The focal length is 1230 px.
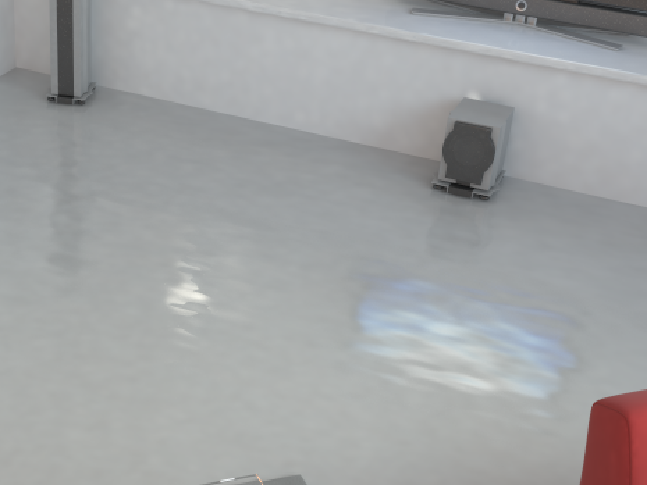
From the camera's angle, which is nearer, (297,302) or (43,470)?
(43,470)

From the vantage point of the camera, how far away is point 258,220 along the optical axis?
5.73m

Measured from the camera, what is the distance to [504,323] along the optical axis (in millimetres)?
5126

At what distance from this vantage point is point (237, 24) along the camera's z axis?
6562mm

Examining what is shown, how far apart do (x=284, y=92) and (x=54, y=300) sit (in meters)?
2.17

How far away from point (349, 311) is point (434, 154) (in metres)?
1.64

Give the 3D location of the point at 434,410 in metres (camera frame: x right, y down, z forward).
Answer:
(0.40, 0.61, 4.53)

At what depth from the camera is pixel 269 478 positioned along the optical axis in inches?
161

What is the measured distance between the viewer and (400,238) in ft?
18.7

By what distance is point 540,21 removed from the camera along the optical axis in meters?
6.47

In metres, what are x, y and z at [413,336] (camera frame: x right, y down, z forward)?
(0.36, 0.38, 4.96)

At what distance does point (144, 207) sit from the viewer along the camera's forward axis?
5.73 m

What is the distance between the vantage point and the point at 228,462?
4.14 meters

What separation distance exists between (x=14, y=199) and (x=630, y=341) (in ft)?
9.17

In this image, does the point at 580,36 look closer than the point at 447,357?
No

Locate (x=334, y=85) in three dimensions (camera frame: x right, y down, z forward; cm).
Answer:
(5, -81, 652)

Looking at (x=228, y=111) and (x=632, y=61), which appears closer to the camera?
(x=632, y=61)

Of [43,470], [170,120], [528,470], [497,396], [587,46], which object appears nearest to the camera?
[43,470]

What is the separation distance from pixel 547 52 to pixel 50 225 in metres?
2.49

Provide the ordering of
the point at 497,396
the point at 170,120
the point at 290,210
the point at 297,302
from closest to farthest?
the point at 497,396 < the point at 297,302 < the point at 290,210 < the point at 170,120

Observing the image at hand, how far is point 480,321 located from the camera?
5.12 m

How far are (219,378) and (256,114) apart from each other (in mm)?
2486

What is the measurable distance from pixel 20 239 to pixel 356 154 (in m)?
1.92
